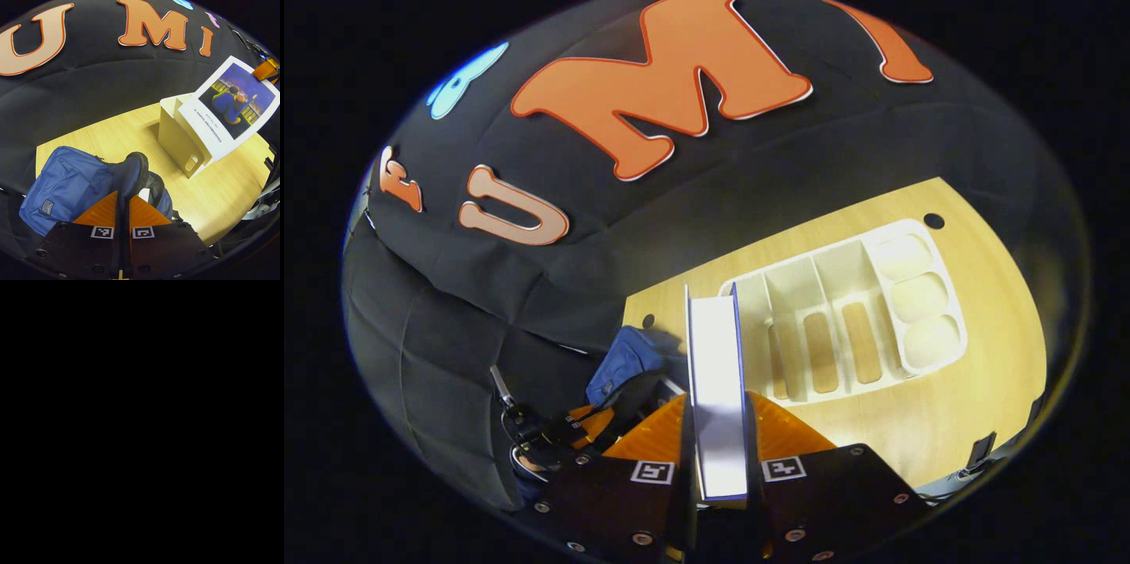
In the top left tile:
depth of the blue nylon schoolbag at x=72, y=184:
275 millimetres.
pixel x=165, y=219 camera distance:
82 millimetres.
pixel x=186, y=84 z distance from camera:
673 millimetres.
pixel x=66, y=57 depth (from camera):
267 millimetres.
viewer distance to pixel x=191, y=194:
351 millimetres.
pixel x=55, y=58 distance from viewpoint:
247 millimetres.
pixel x=187, y=208 distance from viewpoint:
317 millimetres.
viewer distance to pixel x=107, y=213:
85 millimetres.
